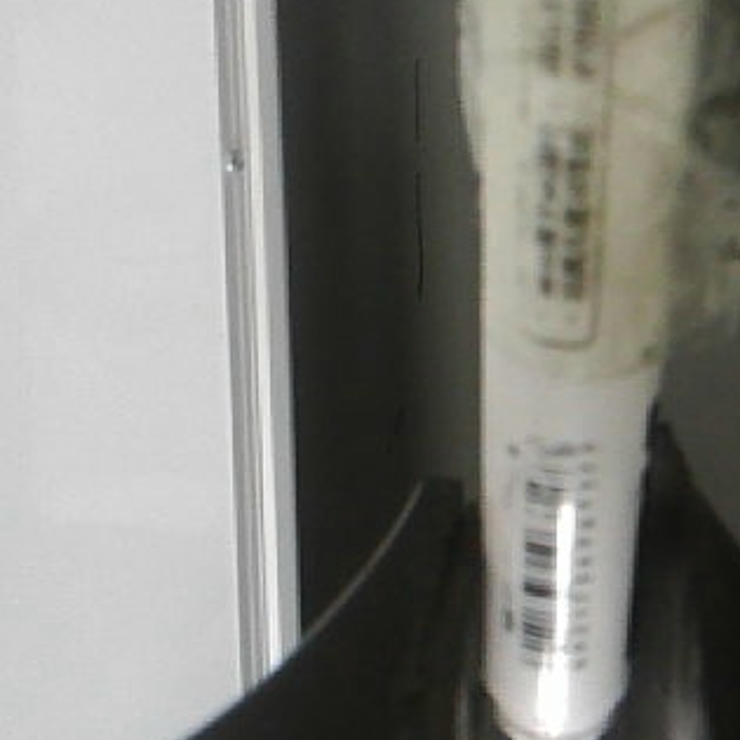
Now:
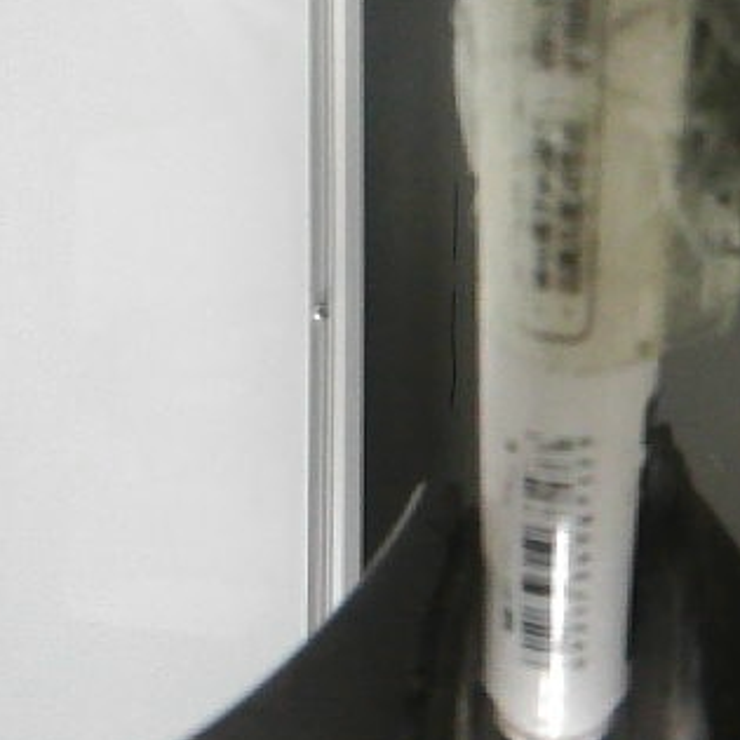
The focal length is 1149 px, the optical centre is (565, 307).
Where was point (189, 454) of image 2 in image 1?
[94, 317]
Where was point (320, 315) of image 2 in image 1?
[233, 165]
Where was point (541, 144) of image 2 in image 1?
moved
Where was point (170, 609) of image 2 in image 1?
[83, 481]
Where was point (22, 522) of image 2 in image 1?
out of view
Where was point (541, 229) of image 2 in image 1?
moved
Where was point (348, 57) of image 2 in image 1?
out of view
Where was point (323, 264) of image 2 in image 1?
[235, 111]
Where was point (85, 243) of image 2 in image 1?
out of view
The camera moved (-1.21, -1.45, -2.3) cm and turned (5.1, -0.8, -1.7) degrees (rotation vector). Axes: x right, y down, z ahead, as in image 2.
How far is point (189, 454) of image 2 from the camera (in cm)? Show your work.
In image 1: (94, 317)
Lens distortion: small
Without the rotation = (94, 317) rotated by (-5.1, 0.8, 1.7) degrees = (109, 406)
Disparity in x = 109 - 189 = -80 px
Pixels from centre = 109 - 565 = -456 px
Depth = (focal length · move right - pixels from centre · move ahead) / disparity = (1149 · (-1.21) - (-456) · (-2.3)) / (-80) = (-1390.29 - 1048.8) / (-80) = -2439.09 / (-80) = 30.5 cm
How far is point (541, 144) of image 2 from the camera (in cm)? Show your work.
In image 1: it moved, so can't triangulate
Depth ≈ 8.0 cm
